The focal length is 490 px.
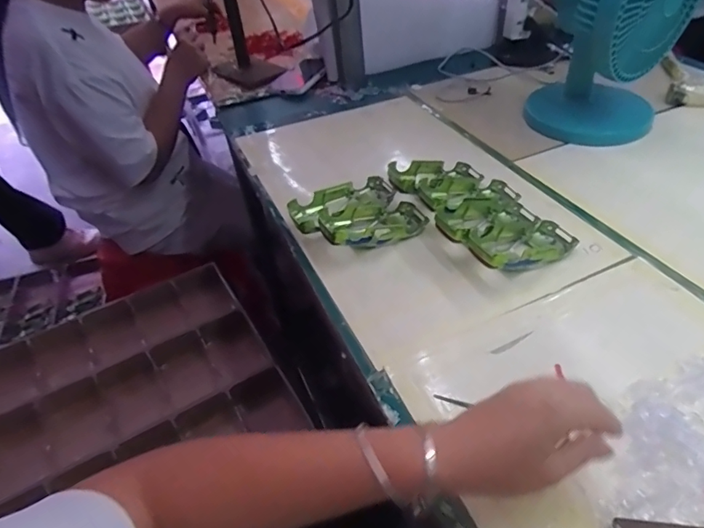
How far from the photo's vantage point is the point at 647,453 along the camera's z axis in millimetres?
351

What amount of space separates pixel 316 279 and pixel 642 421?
336mm

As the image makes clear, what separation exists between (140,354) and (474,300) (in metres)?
0.575

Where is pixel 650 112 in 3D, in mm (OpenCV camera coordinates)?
(468, -237, 723)

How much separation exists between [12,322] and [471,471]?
1.690 m

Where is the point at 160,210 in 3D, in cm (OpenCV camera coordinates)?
(-40.5, -11.4, 107.8)

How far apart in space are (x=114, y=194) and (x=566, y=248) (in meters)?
0.890

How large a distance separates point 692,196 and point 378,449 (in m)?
0.552

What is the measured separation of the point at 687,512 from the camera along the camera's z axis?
1.051 ft

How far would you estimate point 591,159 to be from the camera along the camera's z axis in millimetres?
687

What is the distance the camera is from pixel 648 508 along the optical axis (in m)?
0.324

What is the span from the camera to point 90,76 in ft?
2.937

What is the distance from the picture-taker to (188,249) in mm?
1120

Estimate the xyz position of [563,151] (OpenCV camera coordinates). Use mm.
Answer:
(318, -169, 704)

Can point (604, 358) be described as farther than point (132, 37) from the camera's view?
No

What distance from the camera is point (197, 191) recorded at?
115.0 cm

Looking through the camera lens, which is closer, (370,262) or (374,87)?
(370,262)

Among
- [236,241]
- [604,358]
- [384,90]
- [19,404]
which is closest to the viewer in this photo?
[604,358]

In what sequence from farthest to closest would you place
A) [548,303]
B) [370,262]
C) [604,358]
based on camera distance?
[370,262] > [548,303] > [604,358]

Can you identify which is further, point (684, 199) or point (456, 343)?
point (684, 199)

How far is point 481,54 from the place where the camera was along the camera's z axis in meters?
1.012

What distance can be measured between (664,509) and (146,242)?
3.410 feet

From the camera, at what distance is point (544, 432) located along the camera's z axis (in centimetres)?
28.2
